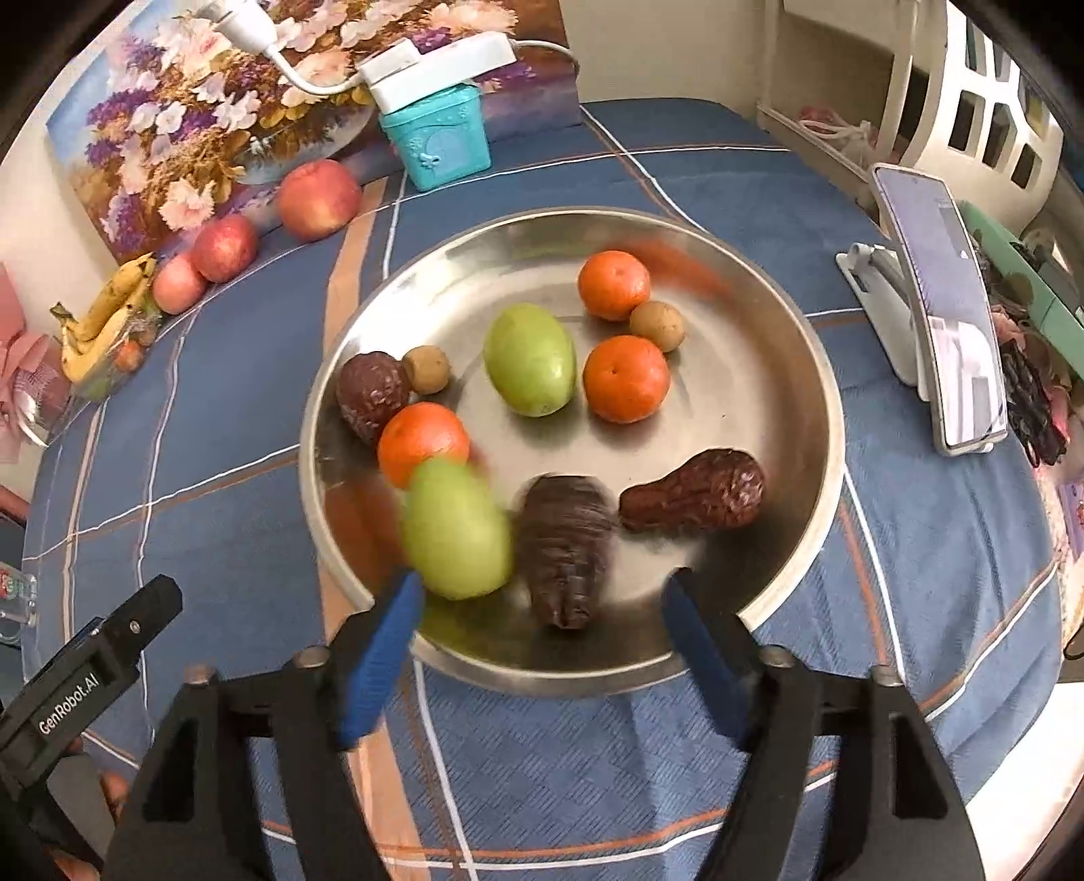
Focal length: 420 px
Q: The arm nudges the wrinkled dark fruit at 566,518 directly toward the wrinkled brown dried fruit at 370,383. In which image direction does the wrinkled dark fruit at 566,518 move, right or left?
A: left
Q: Turn the image a quarter turn counterclockwise. Which of the wrinkled brown dried fruit at 370,383 or the wrinkled dark fruit at 566,518 would then be further left?
A: the wrinkled brown dried fruit
Q: If you slide a sheet of paper down over the printed photo from its top edge, which of the green fruit at 528,353 or the wrinkled dark fruit at 566,518 gets hidden first?
A: the green fruit
